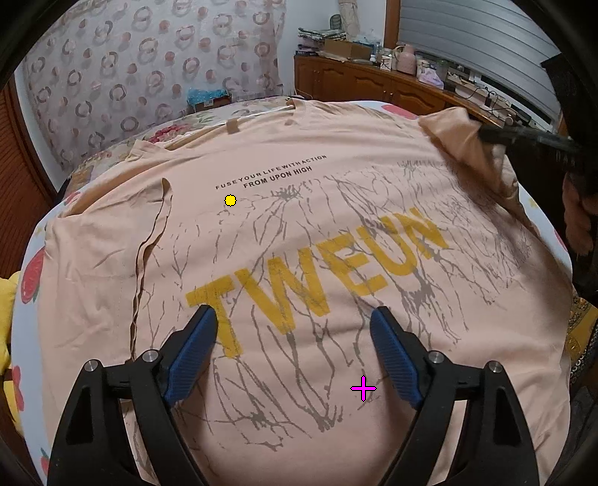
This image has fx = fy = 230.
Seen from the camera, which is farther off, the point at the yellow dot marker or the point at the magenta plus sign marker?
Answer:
the point at the yellow dot marker
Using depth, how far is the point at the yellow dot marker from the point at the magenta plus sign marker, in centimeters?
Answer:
15.1 centimeters
